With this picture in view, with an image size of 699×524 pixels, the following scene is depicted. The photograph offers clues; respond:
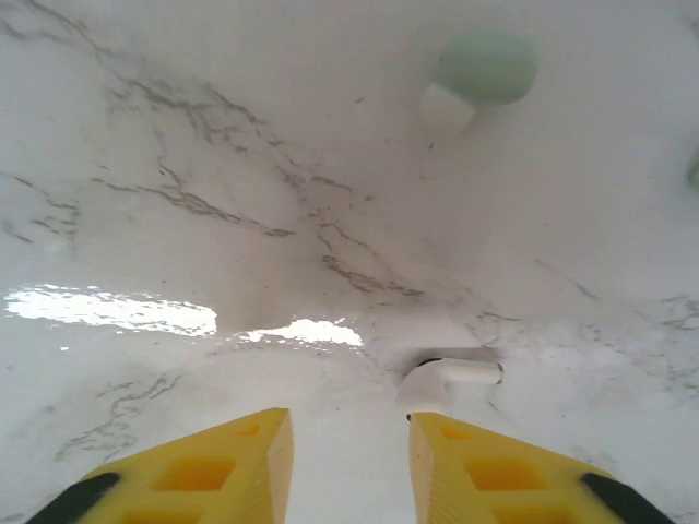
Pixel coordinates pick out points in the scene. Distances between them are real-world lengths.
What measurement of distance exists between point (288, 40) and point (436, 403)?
0.342ft

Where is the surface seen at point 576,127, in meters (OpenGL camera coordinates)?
(0.058, 0.035, -0.109)

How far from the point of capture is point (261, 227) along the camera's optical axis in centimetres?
10.7

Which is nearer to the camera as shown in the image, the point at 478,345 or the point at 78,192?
the point at 78,192

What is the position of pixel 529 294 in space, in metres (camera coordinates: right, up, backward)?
(0.052, -0.008, -0.124)

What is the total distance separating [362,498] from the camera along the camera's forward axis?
5.57 inches

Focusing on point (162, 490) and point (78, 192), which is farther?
point (78, 192)

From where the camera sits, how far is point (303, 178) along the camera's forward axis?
0.342ft

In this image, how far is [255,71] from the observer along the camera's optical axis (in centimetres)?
9.5

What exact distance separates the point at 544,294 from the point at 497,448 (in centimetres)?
6.6

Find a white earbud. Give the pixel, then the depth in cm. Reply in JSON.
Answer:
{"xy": [446, 382], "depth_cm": 13.0}

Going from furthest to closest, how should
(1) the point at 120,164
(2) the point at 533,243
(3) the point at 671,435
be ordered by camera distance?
(3) the point at 671,435, (2) the point at 533,243, (1) the point at 120,164

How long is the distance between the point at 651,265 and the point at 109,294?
0.15 m

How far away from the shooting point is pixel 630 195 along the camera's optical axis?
0.386 ft

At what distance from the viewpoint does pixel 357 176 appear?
0.11 m

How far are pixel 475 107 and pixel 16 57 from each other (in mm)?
100

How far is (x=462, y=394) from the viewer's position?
133 mm

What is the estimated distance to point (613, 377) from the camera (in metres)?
0.14
